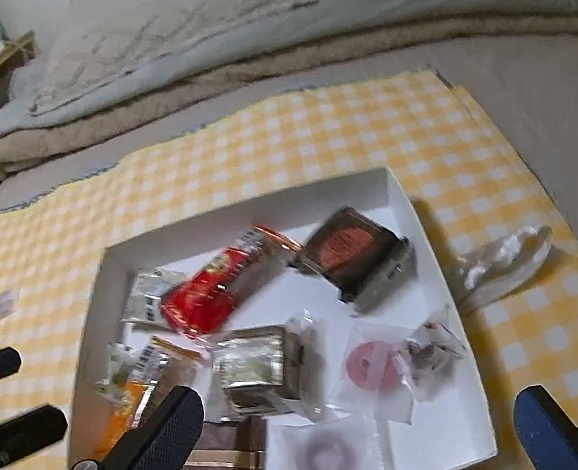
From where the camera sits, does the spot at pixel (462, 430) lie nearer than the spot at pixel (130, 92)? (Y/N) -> Y
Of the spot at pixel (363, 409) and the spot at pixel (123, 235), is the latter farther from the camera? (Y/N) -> Y
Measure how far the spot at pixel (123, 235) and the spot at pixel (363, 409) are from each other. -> 37.9 centimeters
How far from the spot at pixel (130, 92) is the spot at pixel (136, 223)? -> I get 40.7 centimeters.
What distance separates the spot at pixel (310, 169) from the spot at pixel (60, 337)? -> Somewhere around 37.6 centimeters.
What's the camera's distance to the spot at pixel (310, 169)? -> It's about 44.6 centimeters away.
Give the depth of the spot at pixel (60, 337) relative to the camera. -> I'd estimate 39.8 centimeters.
